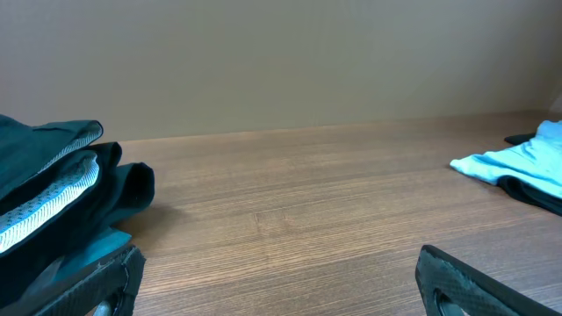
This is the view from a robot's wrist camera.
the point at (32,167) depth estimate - 25.4 centimeters
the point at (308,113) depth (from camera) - 65.1 centimeters
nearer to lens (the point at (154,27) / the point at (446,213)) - The point at (446,213)
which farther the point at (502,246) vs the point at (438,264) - The point at (502,246)
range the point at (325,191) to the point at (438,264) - 35.9 centimeters
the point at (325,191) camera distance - 44.0 centimeters
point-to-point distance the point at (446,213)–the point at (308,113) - 35.3 centimeters
